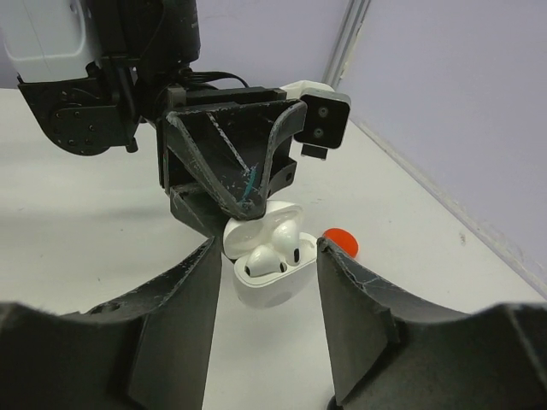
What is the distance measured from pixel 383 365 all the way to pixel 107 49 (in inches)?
10.36

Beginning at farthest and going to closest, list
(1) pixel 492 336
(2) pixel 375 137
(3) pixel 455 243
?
(2) pixel 375 137
(3) pixel 455 243
(1) pixel 492 336

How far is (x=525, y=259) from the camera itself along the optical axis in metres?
0.483

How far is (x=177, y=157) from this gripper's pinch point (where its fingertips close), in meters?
0.091

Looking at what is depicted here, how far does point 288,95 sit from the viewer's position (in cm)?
25.7

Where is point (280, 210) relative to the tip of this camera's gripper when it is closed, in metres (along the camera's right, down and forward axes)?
(0.005, -0.015, 0.012)

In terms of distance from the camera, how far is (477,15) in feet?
1.678

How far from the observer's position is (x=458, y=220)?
559 mm

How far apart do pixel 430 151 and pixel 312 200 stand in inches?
10.56

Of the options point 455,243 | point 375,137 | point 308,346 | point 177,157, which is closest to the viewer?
point 177,157

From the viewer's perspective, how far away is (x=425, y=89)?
1.987 ft

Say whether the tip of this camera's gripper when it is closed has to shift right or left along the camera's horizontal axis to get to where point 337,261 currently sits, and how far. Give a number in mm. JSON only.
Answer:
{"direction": "right", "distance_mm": 23}

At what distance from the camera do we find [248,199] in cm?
15.7

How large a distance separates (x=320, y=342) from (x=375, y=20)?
661 millimetres

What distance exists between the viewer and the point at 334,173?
57.8 centimetres

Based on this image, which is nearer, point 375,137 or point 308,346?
point 308,346

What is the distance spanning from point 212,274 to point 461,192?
558 mm

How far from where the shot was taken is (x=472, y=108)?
0.534m

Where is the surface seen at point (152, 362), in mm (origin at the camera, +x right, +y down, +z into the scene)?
(-23, 30, 64)

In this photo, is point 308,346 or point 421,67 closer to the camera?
point 308,346

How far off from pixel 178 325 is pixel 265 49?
2.403ft

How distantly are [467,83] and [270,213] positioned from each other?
0.533 meters

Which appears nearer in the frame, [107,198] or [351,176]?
[107,198]

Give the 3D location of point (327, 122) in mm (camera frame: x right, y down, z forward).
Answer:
(44, -67, 269)

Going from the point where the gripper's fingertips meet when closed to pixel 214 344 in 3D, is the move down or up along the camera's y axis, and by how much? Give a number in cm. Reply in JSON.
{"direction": "down", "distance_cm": 10.7}

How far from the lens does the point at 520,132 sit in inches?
18.76

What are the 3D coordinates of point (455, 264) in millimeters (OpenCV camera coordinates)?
(259, 83, 470)
